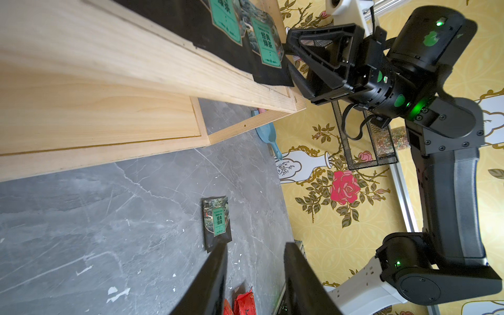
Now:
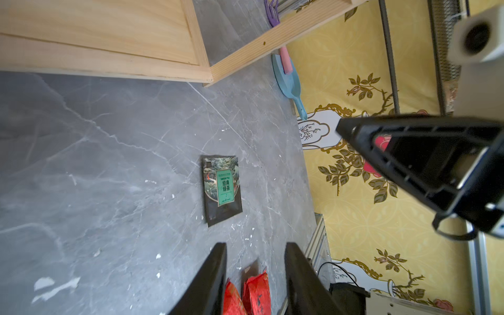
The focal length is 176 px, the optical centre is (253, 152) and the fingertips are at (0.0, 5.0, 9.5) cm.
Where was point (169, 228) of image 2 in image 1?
[180, 254]
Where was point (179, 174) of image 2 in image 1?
[187, 214]
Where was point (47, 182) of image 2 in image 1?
[115, 225]
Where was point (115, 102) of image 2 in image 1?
[150, 169]
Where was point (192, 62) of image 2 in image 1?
[196, 134]
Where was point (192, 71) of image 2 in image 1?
[197, 140]
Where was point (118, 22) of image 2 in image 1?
[155, 121]
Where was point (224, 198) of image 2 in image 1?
[218, 230]
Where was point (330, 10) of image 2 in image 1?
[281, 114]
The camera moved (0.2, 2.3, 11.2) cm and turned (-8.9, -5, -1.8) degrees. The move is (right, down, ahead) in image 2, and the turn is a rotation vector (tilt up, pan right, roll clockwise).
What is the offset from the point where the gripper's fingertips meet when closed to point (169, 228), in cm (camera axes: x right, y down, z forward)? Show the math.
Match in image 1: (180, 254)
Lens distortion: small
Without the rotation = (180, 254) rotated by (8.9, 5, 1.8) degrees = (199, 216)
Disparity in x = 199 − 169 = 30 px
Pixels from centre = 199 − 253 = -54 px
Depth = (focal length × move right − pixels from centre × move ahead) ÷ disparity = (176 × 0.2 − (-54) × 11.2) ÷ 30 = (35.2 − (-604.8)) ÷ 30 = 640 ÷ 30 = 21.3 cm
Right of the camera ≈ -10.2 cm
Down from the camera ≈ 8.6 cm
Offset = (right, down, depth) − fingertips = (-10.2, 8.6, 21.3) − (0.0, 5.0, 9.5) = (-10.2, 3.6, 11.8) cm
Between the fingers? no
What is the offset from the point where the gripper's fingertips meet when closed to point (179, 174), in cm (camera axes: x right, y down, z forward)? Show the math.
Match in image 1: (187, 214)
Lens distortion: small
Without the rotation = (187, 214) rotated by (8.9, 5, 1.8) degrees = (205, 182)
Disparity in x = 205 − 179 = 26 px
Pixels from centre = 205 − 253 = -48 px
Depth = (focal length × move right − pixels from centre × move ahead) ÷ disparity = (176 × 0.2 − (-48) × 11.2) ÷ 26 = (35.2 − (-537.6)) ÷ 26 = 572.8 ÷ 26 = 22.0 cm
Right of the camera ≈ -9.2 cm
Down from the camera ≈ 2.6 cm
Offset = (right, down, depth) − fingertips = (-9.2, 2.6, 22.0) − (0.0, 5.0, 9.5) = (-9.2, -2.4, 12.5) cm
Between the fingers? no
